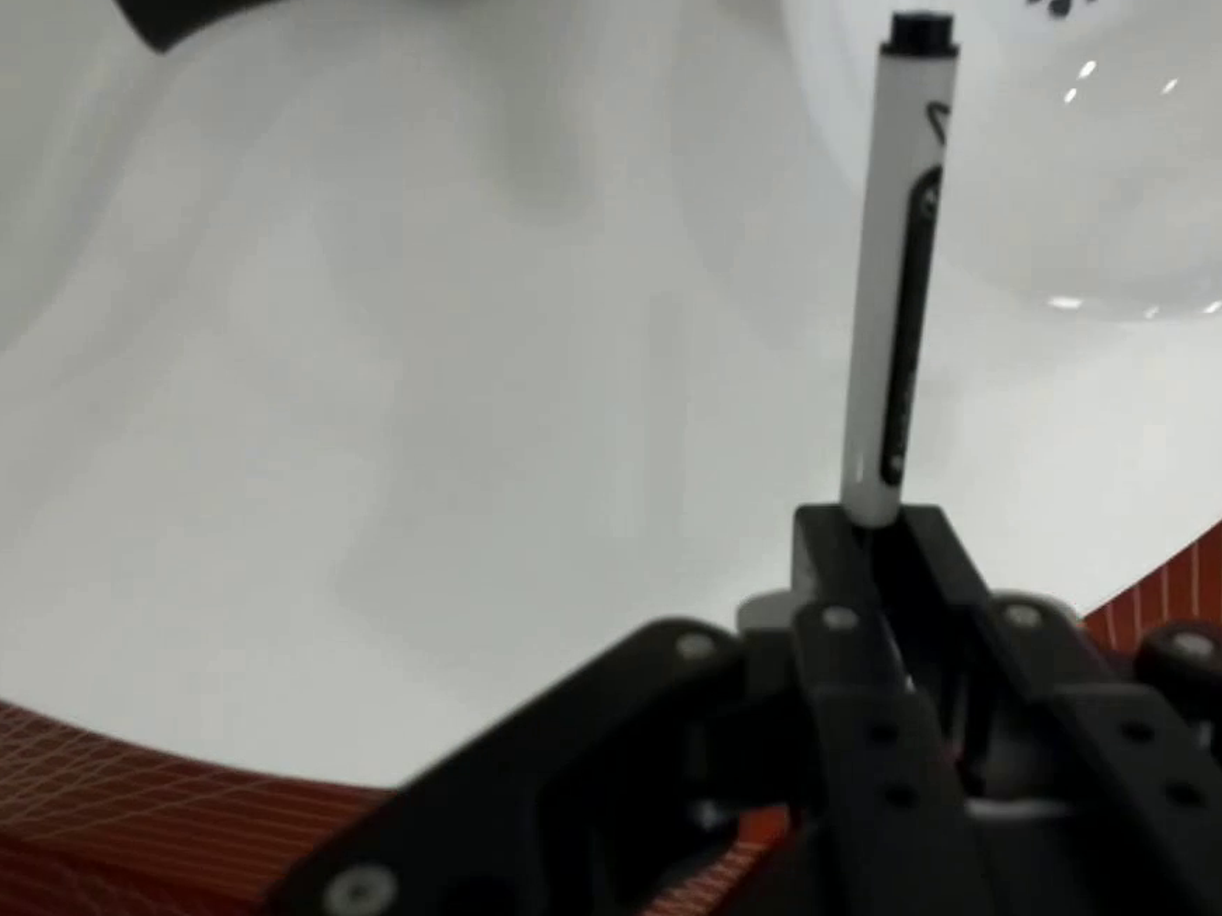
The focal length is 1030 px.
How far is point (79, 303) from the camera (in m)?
0.271
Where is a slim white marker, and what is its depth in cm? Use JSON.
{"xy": [883, 306], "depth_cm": 14.3}
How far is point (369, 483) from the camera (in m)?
0.300
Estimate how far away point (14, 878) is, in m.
0.728
